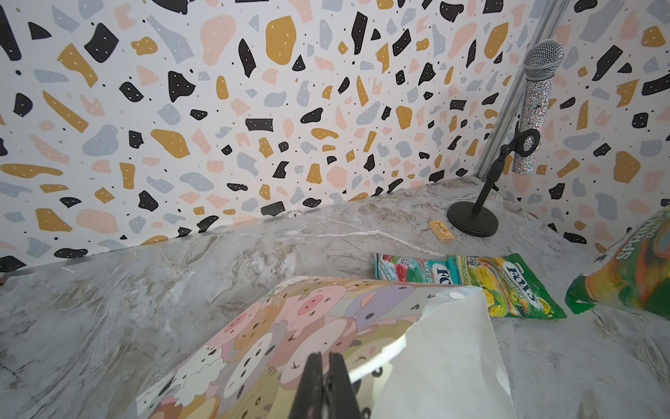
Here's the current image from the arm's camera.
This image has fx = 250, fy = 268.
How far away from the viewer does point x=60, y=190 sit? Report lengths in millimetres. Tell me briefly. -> Point x=60, y=190 appears at a camera distance of 422 millimeters.
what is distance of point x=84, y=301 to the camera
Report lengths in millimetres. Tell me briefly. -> The camera sees point x=84, y=301 at a depth of 406 millimeters.
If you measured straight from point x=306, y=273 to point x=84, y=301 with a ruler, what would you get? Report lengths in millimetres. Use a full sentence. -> Measured point to point, point x=306, y=273 and point x=84, y=301 are 375 millimeters apart.
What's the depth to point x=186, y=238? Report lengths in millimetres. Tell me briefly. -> Point x=186, y=238 has a depth from the camera of 536 millimeters.
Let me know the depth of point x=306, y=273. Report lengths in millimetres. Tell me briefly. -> The distance from the camera to point x=306, y=273 is 480 millimeters.
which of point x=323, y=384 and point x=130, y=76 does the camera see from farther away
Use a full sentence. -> In terms of distance to the camera, between point x=323, y=384 and point x=130, y=76 the larger belongs to point x=130, y=76.
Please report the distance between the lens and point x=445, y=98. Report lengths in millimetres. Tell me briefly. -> Point x=445, y=98 appears at a camera distance of 650 millimeters.
